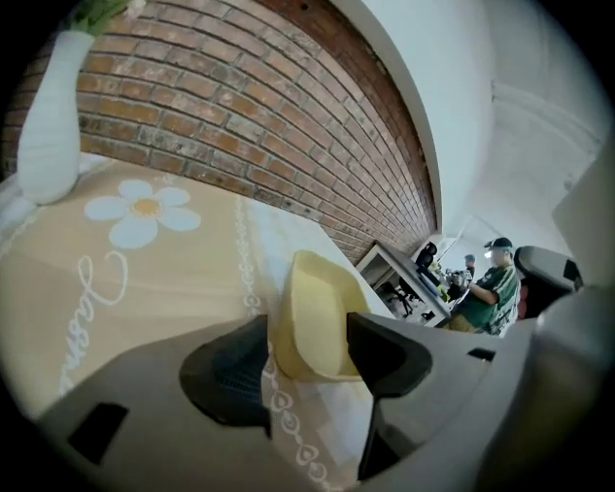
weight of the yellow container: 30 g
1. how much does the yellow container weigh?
the yellow container weighs 30 g.
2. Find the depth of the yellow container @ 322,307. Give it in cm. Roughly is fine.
17 centimetres
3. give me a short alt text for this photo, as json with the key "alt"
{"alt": "a gripper holding a yellow container over a table with a floral tablecloth, beside a brick wall"}
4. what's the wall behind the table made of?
reddish-brown brick
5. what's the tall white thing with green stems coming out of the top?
it's a white vase with flowers in it.
